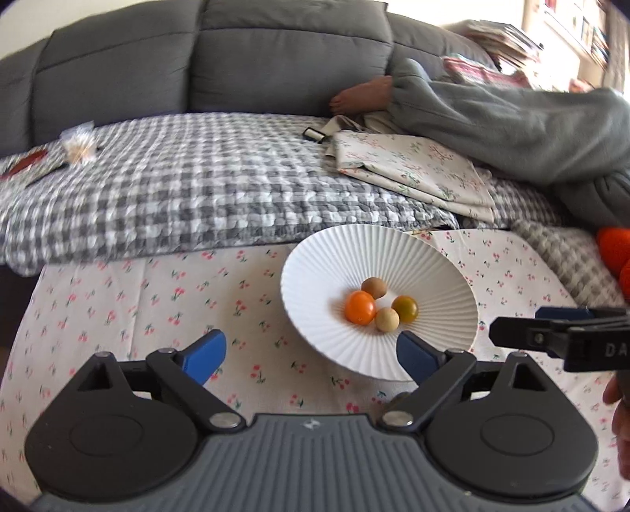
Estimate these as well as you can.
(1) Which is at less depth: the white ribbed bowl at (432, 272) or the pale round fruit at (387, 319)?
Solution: the pale round fruit
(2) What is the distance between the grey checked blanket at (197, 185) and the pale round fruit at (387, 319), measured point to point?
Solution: roughly 299 millimetres
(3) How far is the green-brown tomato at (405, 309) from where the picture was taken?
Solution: roughly 297 millimetres
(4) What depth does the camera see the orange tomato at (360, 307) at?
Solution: roughly 290 millimetres
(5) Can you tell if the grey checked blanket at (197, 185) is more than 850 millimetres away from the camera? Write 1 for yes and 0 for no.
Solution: 0
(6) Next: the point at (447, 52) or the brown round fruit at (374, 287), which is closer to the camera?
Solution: the brown round fruit at (374, 287)
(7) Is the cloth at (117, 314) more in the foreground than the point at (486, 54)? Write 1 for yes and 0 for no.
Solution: 1
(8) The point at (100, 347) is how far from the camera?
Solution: roughly 242 millimetres
